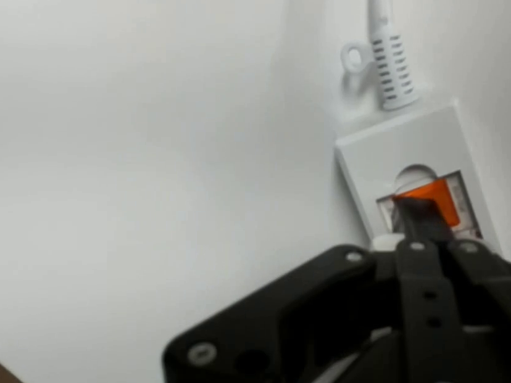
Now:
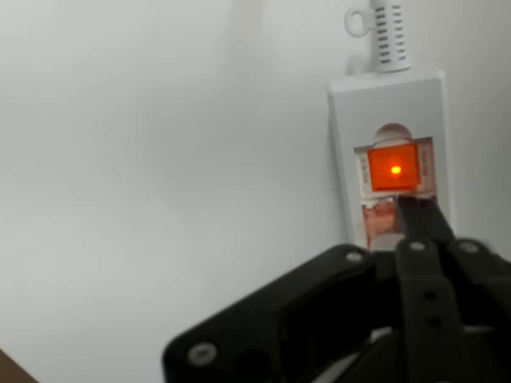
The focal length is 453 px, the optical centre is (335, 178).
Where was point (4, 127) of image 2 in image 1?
[80, 189]
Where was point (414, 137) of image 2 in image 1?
moved
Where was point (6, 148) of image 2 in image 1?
[83, 212]
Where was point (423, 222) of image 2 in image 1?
on the gripper
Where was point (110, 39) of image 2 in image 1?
[202, 88]
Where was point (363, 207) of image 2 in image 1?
out of view
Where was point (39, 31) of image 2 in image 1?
[121, 80]
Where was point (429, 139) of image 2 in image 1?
moved
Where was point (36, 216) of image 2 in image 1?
[117, 285]
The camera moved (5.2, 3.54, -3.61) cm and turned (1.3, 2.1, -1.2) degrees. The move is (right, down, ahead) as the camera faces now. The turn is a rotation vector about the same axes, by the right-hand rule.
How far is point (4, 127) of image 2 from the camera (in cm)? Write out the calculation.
Same point in image 1: (80, 189)
Lens distortion: small
Corrected for the turn = (80, 189) rotated by (-1.3, -2.1, 1.2) degrees = (57, 194)
Parallax in y = 194 - 127 = 67 px
Pixels from centre = 194 - 178 = 16 px
Depth = (focal length · move down - pixels from centre · move ahead) / parallax = (453 · 3.54 - 16 · (-3.61)) / 67 = (1603.62 - (-57.76)) / 67 = 1661.38 / 67 = 24.8 cm
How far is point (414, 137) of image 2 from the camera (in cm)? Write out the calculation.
Same point in image 1: it moved, so can't triangulate
Depth ≈ 19.5 cm
